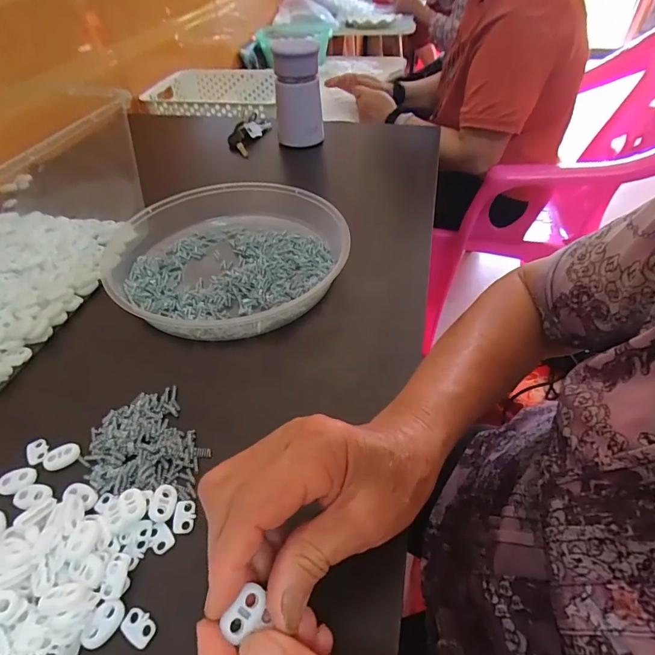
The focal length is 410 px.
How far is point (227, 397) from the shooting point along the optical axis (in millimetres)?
326

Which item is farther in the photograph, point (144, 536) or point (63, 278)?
point (63, 278)

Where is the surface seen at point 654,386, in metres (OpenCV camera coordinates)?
(0.168, 0.030, 0.213)

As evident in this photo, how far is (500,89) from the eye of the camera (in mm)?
745

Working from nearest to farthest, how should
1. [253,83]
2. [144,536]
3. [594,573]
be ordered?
[594,573] → [144,536] → [253,83]

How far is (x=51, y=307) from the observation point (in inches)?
14.97

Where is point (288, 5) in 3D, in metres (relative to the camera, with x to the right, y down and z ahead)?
(-0.156, -1.275, 1.640)

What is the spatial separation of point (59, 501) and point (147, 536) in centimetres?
6.2

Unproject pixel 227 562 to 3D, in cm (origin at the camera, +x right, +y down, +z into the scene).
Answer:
(-4.1, 9.5, 16.8)

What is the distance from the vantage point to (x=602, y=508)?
218 mm

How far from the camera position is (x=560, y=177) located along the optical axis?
2.772 feet

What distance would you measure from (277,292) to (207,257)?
4.41 inches

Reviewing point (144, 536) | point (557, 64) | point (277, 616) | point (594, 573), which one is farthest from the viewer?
point (557, 64)

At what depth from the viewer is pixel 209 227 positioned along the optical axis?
49.0cm

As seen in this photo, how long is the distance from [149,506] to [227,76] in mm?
1043

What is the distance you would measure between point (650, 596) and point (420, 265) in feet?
1.063

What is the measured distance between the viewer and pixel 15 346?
35.5 cm

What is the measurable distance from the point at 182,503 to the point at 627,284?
298 mm

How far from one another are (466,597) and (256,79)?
3.539ft

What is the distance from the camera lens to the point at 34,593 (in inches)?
8.75

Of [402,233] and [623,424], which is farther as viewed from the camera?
[402,233]

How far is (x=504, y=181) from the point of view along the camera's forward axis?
0.845m

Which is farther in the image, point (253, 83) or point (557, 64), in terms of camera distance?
point (253, 83)
